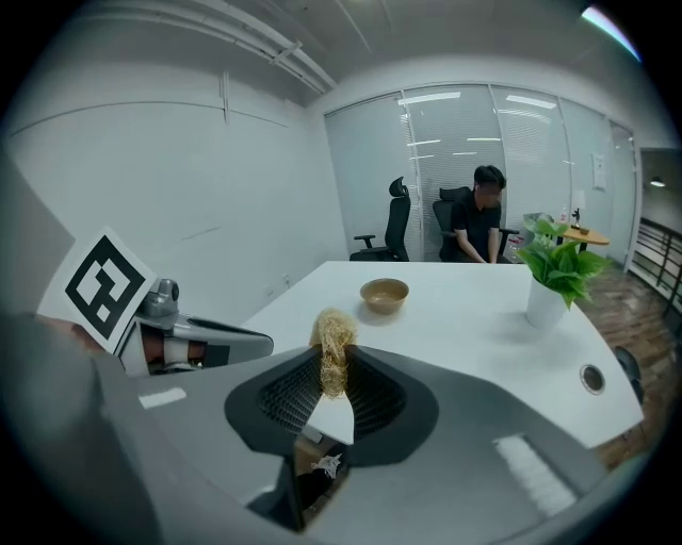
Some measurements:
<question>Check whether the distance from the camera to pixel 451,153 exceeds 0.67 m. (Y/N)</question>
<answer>Y</answer>
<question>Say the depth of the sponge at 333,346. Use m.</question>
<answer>around 0.095 m</answer>
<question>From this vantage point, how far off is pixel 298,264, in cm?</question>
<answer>around 185.6 cm</answer>
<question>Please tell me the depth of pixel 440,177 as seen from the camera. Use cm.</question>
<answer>around 154.5 cm</answer>
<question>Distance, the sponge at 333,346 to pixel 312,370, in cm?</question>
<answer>around 1.9 cm</answer>
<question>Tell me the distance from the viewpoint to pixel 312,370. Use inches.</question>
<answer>around 3.3 in</answer>
